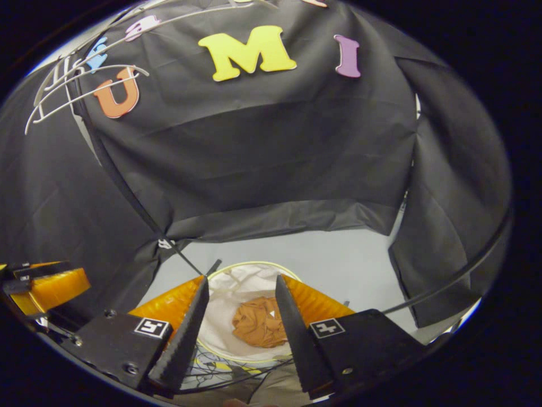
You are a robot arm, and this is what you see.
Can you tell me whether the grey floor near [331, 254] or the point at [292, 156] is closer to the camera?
the point at [292, 156]

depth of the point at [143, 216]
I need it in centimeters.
79.5 cm

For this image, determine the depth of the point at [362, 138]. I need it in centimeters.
77.3 cm

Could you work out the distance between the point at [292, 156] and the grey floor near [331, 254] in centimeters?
76.3 cm

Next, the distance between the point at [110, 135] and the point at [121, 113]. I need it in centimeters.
14.3 cm

